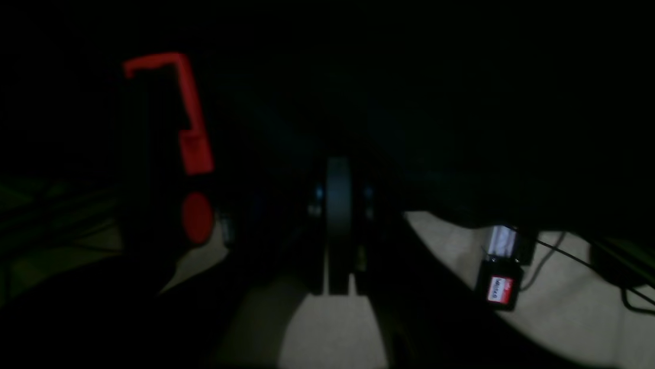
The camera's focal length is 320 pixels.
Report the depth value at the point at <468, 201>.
6.0 inches
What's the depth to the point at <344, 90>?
6.0 inches
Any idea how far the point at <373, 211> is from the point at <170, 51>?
5.4 inches
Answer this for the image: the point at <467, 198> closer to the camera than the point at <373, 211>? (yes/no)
no
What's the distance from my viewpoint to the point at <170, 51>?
6.3 inches
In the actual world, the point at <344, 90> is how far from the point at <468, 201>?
3.1 inches
